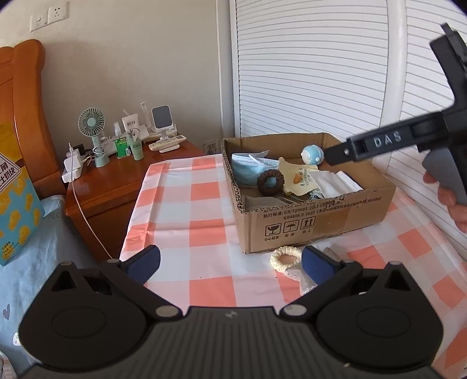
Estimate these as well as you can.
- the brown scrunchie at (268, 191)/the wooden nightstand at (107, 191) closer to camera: the brown scrunchie
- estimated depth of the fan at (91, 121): 60.3 centimeters
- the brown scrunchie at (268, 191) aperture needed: 4.8 centimeters
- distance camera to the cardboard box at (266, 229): 26.2 centimeters
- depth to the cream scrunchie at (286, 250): 27.8 centimeters
